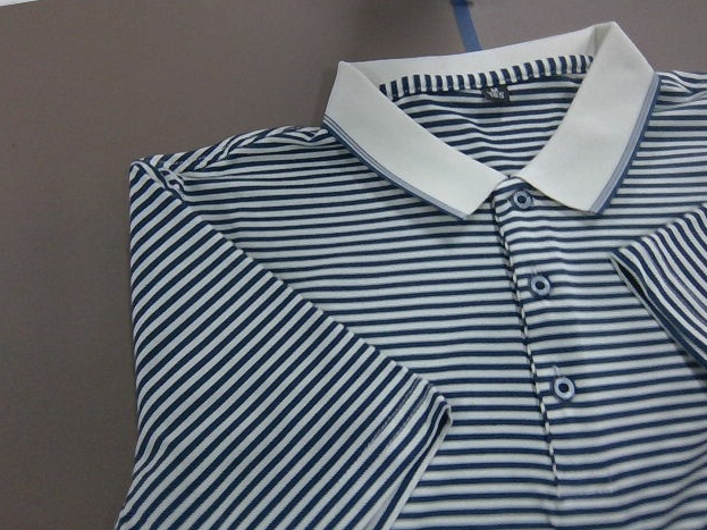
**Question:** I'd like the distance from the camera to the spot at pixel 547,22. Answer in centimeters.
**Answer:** Roughly 37.4 cm from the viewpoint.

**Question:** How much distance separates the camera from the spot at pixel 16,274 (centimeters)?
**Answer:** I'd say 28.7 cm.

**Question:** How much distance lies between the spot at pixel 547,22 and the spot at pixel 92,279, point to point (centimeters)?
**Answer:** ~34.4 cm

